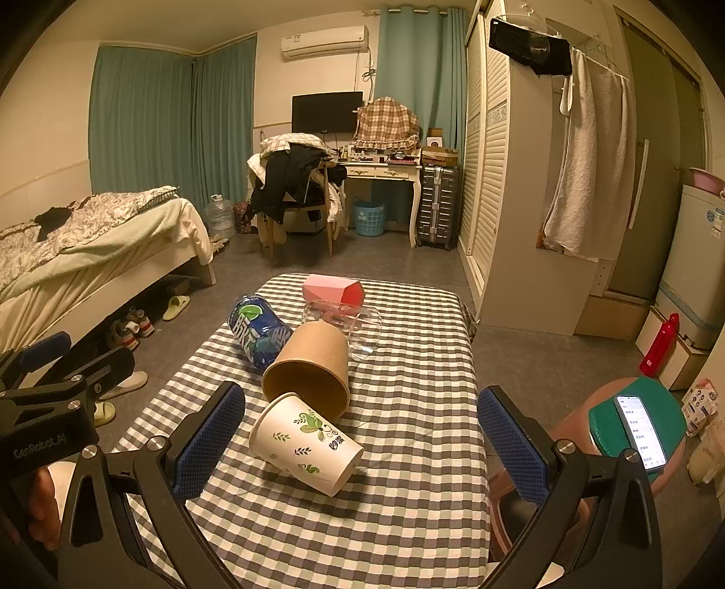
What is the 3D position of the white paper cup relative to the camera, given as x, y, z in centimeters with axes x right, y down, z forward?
(-4.3, 10.7, 19.4)
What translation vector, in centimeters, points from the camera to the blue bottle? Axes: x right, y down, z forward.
(-12.0, 3.2, 31.0)
